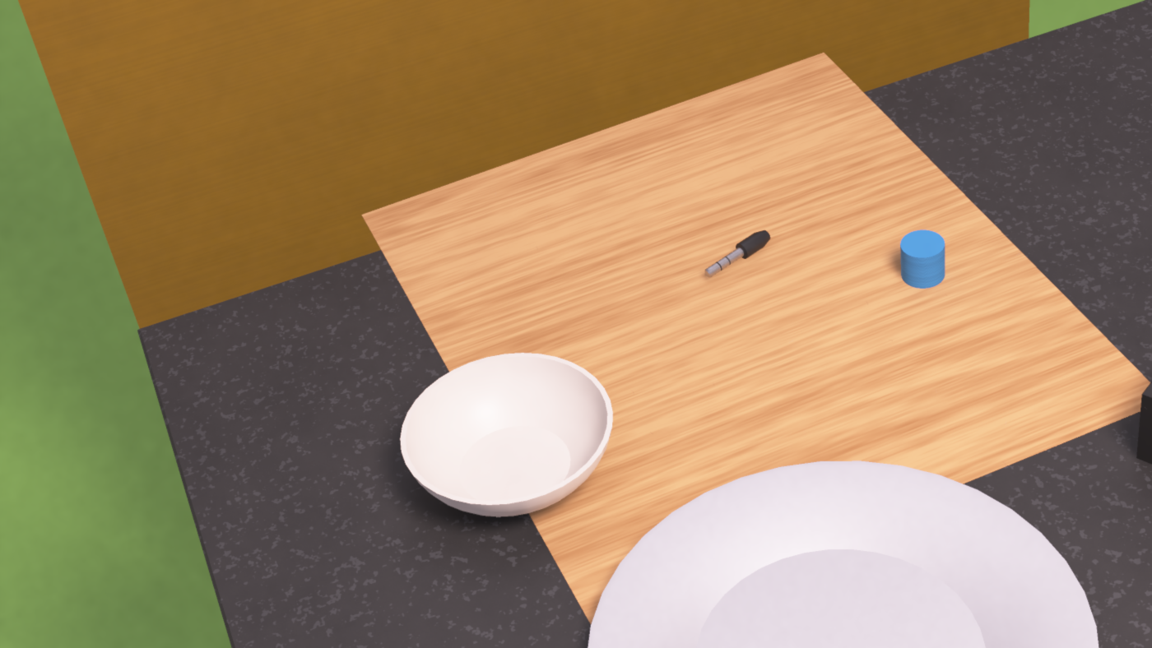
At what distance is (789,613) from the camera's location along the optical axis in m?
1.03

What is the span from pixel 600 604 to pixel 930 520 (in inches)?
7.26

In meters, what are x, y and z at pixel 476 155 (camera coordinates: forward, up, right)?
(1.680, 0.145, -0.085)

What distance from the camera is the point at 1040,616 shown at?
3.285 feet

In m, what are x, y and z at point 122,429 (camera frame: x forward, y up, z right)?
(2.201, -0.118, -0.508)

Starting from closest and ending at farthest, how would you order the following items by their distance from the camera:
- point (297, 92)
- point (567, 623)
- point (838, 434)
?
1. point (567, 623)
2. point (838, 434)
3. point (297, 92)

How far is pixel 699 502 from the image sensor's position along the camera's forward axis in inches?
42.72

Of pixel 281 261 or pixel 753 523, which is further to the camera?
pixel 281 261

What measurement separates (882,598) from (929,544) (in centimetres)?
4.2

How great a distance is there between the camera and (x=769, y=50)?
5.648ft

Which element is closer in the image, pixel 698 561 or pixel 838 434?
pixel 698 561

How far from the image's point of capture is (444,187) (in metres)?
1.36

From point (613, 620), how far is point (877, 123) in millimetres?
471

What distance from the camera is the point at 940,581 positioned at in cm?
103.7

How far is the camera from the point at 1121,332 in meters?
1.17

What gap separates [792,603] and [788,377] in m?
0.18

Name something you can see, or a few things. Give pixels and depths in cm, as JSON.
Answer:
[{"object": "plug", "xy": [740, 252], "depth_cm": 125.4}, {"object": "bowl", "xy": [508, 433], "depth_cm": 116.3}]

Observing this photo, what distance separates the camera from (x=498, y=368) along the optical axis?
1.17 meters
